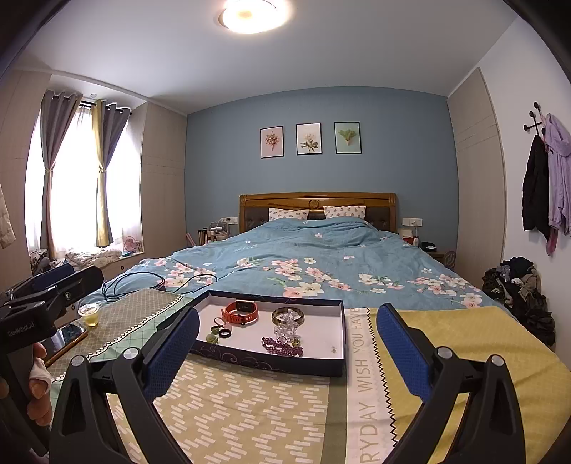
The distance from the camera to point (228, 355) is 0.3 m.
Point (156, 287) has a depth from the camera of 0.8 m.
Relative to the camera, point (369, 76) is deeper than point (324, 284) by 1.0 m.
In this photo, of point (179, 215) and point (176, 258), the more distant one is point (179, 215).
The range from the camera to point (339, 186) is 2.4 m.
